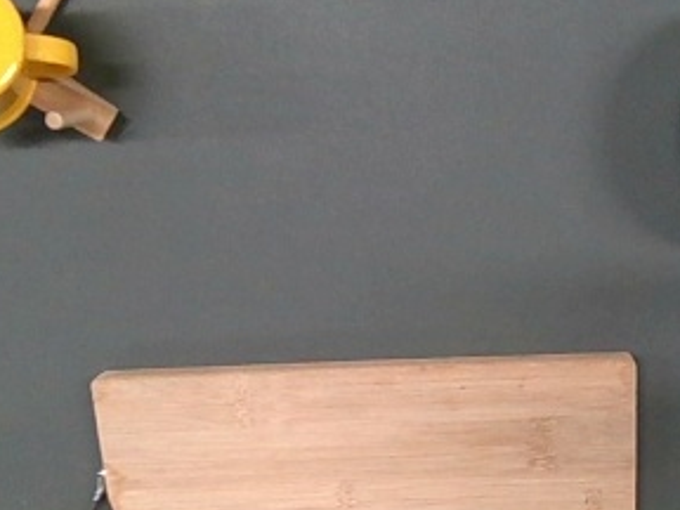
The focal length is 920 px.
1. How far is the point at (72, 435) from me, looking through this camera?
23.7 inches.
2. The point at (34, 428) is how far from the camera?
23.8 inches.
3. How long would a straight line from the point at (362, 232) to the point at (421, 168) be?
2.0 inches.
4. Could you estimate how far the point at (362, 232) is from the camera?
21.7 inches.
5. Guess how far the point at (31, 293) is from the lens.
23.1 inches.
